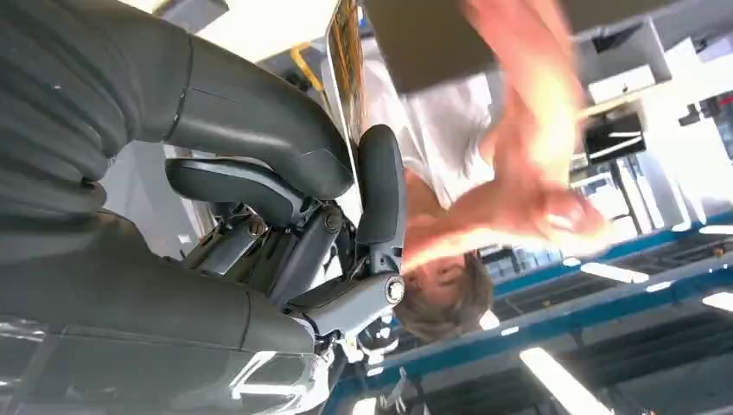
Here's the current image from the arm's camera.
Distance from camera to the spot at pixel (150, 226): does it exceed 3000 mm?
no

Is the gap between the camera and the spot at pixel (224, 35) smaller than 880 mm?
yes

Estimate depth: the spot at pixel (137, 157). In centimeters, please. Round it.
about 127 cm

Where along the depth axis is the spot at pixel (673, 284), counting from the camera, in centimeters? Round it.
about 341 cm

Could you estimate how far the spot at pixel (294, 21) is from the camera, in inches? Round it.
about 20 in

